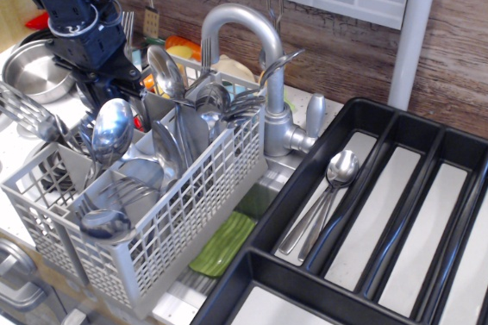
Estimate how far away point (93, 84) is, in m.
0.49
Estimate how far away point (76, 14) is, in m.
0.41
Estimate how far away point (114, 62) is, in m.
0.46
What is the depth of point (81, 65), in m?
0.46
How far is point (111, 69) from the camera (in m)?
0.46
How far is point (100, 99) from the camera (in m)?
0.51
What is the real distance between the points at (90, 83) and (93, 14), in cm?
8.0
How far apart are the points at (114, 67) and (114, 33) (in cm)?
3.1
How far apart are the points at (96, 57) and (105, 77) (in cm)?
2.4
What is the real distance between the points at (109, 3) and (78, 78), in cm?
7.9
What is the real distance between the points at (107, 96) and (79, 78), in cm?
3.0
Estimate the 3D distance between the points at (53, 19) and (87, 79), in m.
0.08
